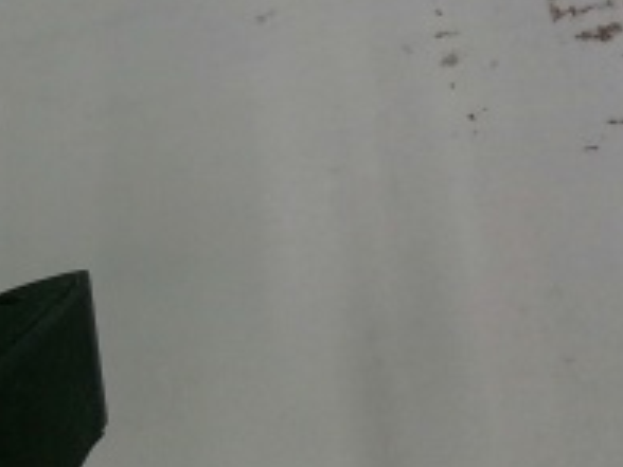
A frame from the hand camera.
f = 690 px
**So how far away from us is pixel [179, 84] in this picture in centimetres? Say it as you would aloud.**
Twenty-five centimetres.

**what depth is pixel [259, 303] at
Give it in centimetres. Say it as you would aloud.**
Twenty-two centimetres.

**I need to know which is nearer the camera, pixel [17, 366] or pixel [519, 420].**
Pixel [17, 366].

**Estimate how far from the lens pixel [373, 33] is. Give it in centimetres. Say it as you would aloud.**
Twenty-five centimetres.

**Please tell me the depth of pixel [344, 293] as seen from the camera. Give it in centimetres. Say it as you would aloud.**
Twenty-two centimetres.

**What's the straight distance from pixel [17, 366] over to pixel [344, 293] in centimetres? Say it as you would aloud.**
Fifteen centimetres.

